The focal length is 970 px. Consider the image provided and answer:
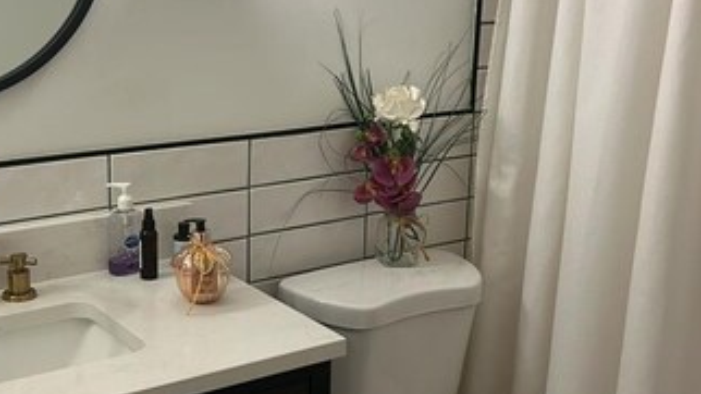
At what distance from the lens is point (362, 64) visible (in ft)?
6.60

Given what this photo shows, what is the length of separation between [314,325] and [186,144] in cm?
45

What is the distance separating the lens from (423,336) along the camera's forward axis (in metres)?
1.89

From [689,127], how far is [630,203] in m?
0.21

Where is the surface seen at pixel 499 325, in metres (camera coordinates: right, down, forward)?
(0.33, 0.28, 2.19)

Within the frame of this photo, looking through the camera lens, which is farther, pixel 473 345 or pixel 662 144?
pixel 473 345

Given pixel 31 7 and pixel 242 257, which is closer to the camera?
pixel 31 7

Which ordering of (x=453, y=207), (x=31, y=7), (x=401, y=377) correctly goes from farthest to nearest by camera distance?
1. (x=453, y=207)
2. (x=401, y=377)
3. (x=31, y=7)

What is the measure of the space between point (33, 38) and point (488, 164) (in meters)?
1.04

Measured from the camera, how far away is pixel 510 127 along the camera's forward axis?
2090 millimetres

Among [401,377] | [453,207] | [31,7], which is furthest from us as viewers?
[453,207]

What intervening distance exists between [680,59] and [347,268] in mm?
752

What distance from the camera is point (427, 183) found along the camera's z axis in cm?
215

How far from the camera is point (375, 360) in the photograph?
183 cm

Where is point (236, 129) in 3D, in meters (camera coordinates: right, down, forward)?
(-0.22, -0.13, 1.86)

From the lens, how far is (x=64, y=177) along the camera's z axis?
1.66 metres

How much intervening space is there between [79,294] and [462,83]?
993 millimetres

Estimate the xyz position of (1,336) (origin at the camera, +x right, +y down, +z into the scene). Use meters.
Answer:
(-0.56, 0.23, 1.54)

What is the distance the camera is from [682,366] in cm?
187

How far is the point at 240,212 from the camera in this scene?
189 centimetres

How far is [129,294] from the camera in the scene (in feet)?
5.43

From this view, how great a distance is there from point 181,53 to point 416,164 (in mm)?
543
